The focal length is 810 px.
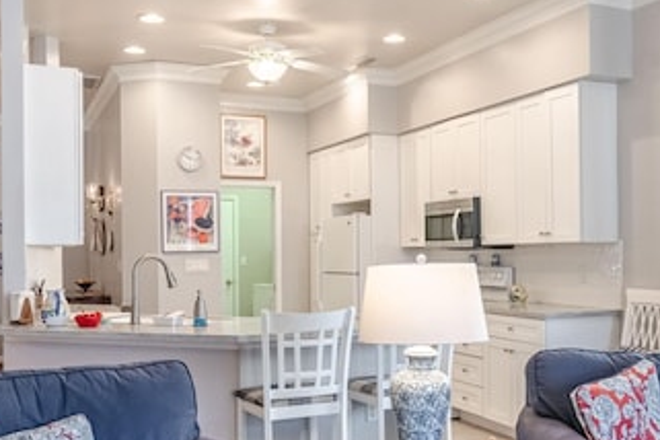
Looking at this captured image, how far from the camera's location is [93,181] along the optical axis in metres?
9.57

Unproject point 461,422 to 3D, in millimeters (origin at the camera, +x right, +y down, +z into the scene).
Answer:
(1006, 1545, 6051)

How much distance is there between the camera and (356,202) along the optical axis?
25.3 feet

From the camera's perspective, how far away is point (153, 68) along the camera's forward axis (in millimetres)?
7032

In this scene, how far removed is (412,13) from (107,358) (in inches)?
120

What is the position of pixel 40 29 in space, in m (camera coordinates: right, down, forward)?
(-2.08, -1.36, 5.98)

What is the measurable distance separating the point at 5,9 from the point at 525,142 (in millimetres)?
3347

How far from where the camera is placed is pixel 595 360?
9.69ft

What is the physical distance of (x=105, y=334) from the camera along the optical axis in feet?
13.4

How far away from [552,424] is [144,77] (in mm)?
5271

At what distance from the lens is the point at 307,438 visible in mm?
4151

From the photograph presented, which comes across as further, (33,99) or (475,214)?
(475,214)

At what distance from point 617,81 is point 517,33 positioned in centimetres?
84

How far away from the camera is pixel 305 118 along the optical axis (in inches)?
338

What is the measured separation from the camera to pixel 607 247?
5237 mm

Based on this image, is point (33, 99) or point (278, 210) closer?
point (33, 99)

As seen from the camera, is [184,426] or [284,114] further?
[284,114]

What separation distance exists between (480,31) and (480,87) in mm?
396

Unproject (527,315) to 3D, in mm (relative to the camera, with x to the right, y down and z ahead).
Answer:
(1277, 619, 5144)

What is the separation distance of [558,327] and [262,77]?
8.15ft

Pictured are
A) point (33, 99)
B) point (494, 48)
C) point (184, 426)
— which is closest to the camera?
point (184, 426)

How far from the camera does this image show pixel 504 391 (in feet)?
17.7

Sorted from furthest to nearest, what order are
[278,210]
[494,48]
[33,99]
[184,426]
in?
1. [278,210]
2. [494,48]
3. [33,99]
4. [184,426]
